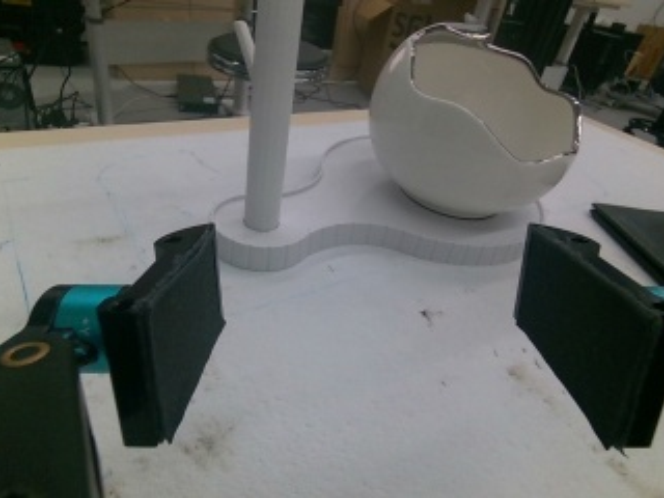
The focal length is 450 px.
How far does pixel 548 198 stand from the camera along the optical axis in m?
0.385

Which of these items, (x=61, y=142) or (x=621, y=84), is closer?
(x=61, y=142)

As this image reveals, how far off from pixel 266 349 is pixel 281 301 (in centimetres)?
3.2

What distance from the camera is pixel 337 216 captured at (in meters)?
0.277

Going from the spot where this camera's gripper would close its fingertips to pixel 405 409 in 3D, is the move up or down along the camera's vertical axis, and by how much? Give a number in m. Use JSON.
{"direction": "down", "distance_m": 0.059}

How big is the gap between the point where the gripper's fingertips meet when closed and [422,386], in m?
0.105

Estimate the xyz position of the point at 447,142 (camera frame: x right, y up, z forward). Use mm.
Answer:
(63, 59, 248)

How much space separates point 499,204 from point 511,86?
0.367ft

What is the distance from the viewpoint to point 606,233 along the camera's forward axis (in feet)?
1.140

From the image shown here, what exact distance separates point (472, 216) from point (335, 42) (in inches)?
109.76

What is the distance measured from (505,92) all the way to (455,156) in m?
0.118

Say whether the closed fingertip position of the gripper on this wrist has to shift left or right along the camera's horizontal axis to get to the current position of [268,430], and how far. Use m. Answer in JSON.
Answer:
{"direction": "left", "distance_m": 0.033}

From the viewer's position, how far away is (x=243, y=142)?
14.71 inches

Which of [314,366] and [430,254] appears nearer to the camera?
[314,366]

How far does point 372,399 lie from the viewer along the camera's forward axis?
0.189 m

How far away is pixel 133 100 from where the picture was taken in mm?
2064

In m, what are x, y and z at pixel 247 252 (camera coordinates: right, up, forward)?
(-0.045, -0.002, 0.239)

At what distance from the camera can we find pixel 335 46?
2.797m

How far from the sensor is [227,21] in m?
1.799

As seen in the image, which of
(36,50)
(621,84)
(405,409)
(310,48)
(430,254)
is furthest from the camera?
(621,84)

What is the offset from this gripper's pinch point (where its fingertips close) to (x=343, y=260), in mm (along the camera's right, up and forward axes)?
(-2, 1, 150)

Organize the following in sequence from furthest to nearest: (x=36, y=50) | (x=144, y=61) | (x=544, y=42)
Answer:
1. (x=36, y=50)
2. (x=144, y=61)
3. (x=544, y=42)

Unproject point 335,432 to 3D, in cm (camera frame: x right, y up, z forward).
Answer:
(0.1, -7.1, 17.4)

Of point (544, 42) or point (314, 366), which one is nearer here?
point (314, 366)

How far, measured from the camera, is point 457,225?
0.294 meters

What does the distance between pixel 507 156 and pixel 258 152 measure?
133 millimetres
